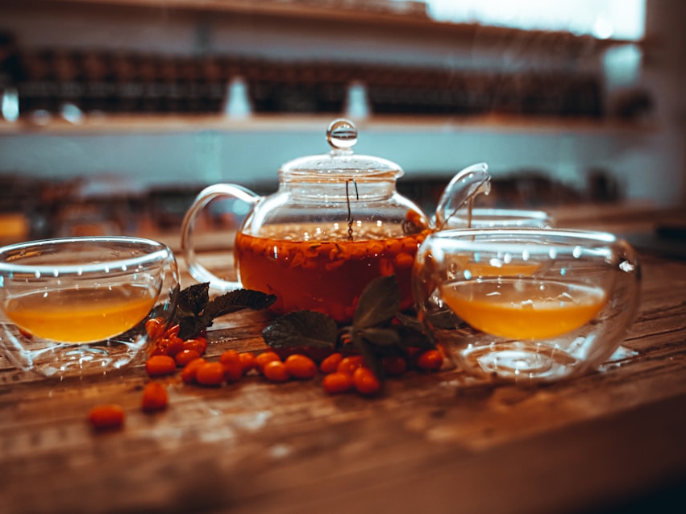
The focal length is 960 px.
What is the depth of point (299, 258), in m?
0.506
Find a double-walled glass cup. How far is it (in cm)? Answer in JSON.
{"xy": [527, 299], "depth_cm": 43.6}
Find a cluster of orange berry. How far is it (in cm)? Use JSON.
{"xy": [246, 364], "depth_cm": 44.5}
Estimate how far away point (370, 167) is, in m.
0.527
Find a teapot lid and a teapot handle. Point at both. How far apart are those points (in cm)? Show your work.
Teapot lid: pixel (339, 160), depth ≈ 53.4 cm
Teapot handle: pixel (189, 231), depth ≈ 56.0 cm
Gap in the image plane ≈ 9.5 cm
Depth gap = 56.0 - 53.4 = 2.6 cm
Straight-line distance = √(gap in the image plane² + depth gap²) = √(9.5² + 2.6²) = 9.8 cm
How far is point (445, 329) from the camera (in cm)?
44.7
